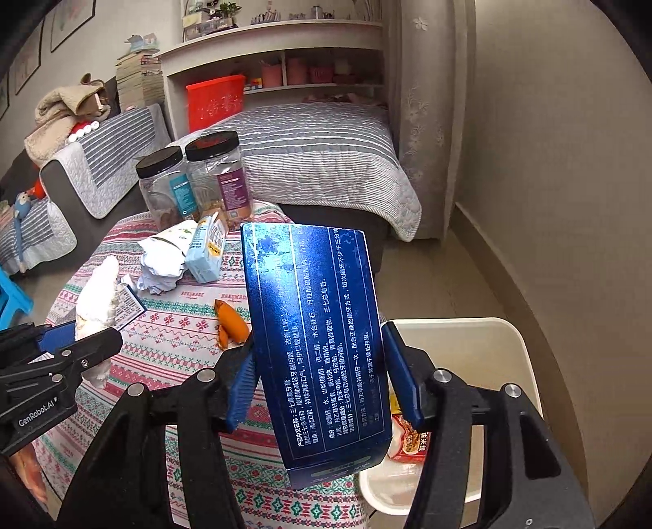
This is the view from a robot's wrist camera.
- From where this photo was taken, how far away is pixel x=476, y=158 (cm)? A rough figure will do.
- 65 cm
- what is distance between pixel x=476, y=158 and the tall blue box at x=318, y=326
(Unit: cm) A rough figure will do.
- 83 cm
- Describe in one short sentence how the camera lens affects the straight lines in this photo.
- The wide-angle lens makes straight lines look curved, especially towards the edges.
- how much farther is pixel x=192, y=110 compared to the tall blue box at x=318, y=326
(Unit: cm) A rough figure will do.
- 48 cm
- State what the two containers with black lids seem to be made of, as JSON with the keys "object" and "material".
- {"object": "two containers with black lids", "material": "clear plastic or glass"}
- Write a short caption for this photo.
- Robot gripper holding a blue box
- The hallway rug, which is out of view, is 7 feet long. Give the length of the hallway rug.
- 7 feet
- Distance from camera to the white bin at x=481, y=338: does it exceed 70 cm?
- no
